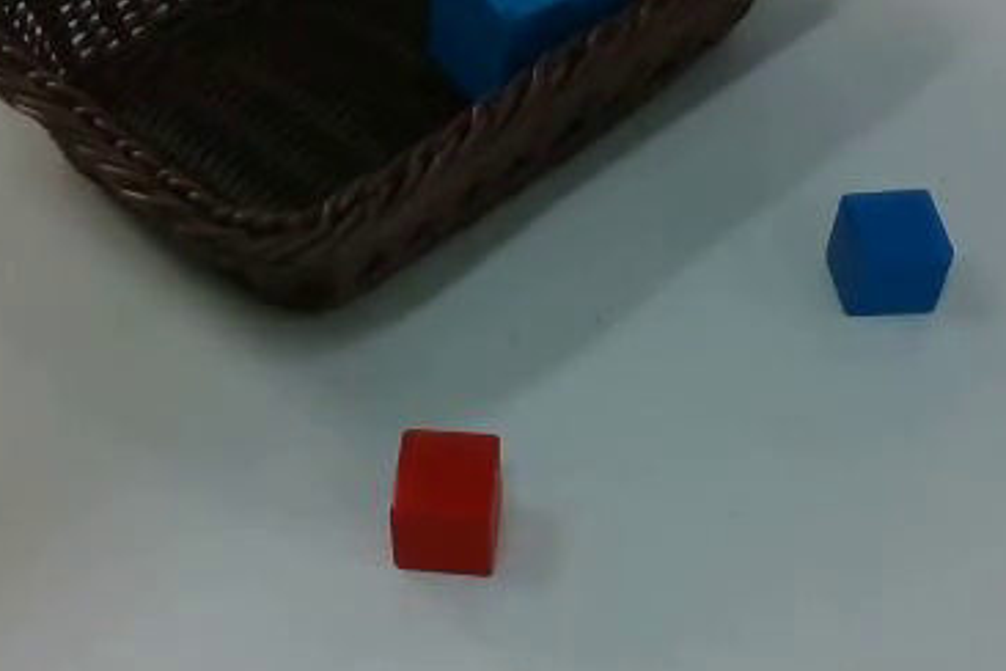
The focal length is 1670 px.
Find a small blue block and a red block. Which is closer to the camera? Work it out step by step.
Small blue block: pixel (889, 254), depth ≈ 52.8 cm
Red block: pixel (443, 499), depth ≈ 46.1 cm
Comparison: 46.1 < 52.8
Closer to the camera: red block
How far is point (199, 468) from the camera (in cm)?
50.5
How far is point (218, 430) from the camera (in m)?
0.515
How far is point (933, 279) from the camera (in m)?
0.535
